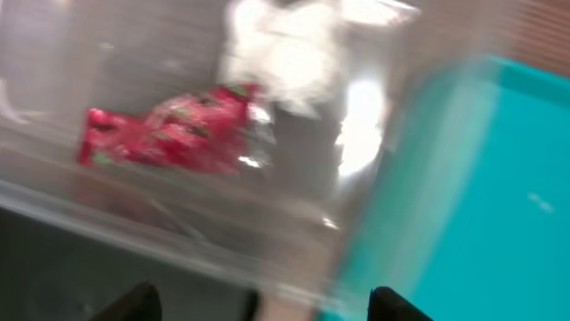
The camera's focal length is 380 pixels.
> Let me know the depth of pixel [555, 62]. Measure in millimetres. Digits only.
259
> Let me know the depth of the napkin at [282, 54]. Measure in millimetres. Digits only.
238
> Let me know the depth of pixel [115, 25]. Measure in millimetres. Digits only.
267
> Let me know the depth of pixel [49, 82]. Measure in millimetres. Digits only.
274
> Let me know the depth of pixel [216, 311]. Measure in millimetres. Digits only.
288
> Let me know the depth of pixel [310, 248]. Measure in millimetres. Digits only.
280
